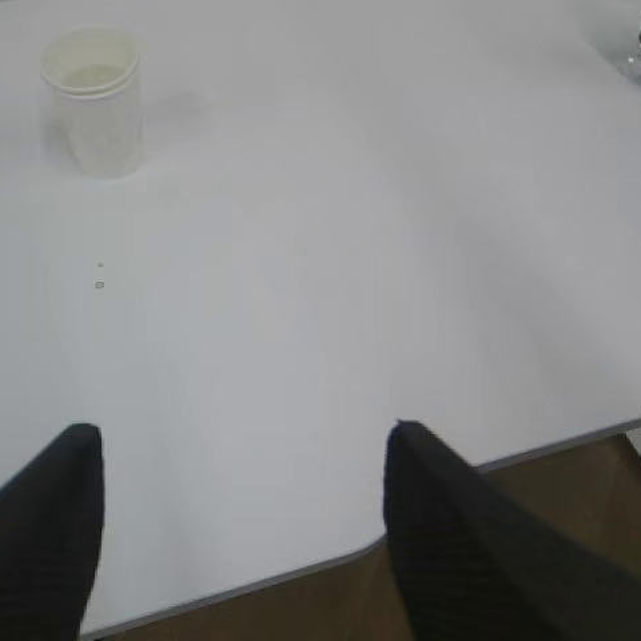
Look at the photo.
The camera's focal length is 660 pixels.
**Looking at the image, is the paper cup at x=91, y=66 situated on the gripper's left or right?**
left

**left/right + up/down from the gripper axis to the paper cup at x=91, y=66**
left: 110 millimeters; up: 61 millimeters

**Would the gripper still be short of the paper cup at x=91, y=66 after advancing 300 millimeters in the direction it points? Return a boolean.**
true

